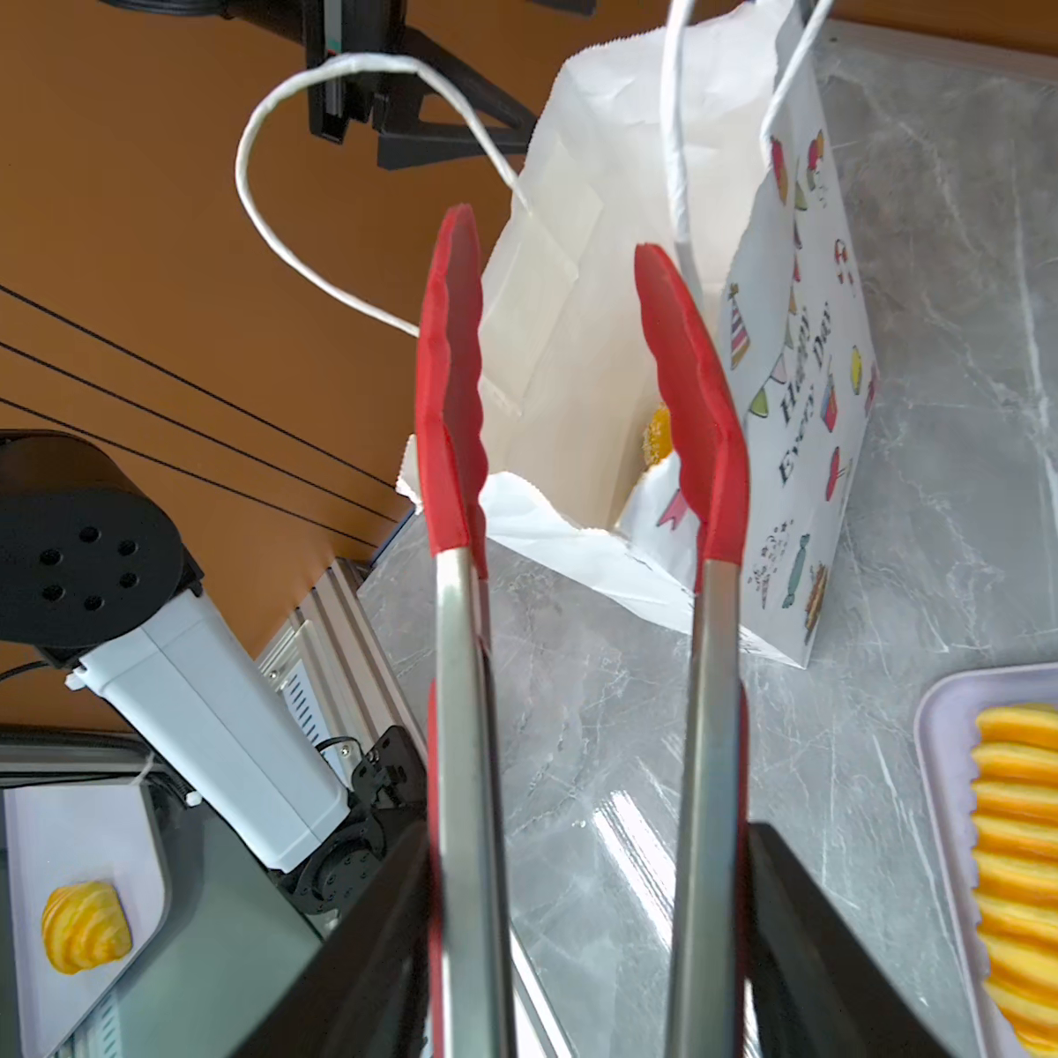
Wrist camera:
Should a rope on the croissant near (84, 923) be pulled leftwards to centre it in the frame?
no
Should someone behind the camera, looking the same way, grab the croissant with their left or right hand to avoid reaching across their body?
left
